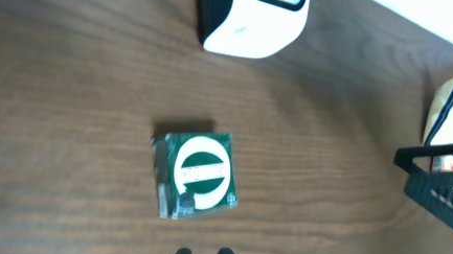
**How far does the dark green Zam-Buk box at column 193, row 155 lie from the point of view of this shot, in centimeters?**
27.0 cm.

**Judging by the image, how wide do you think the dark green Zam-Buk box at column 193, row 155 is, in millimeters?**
66 mm.

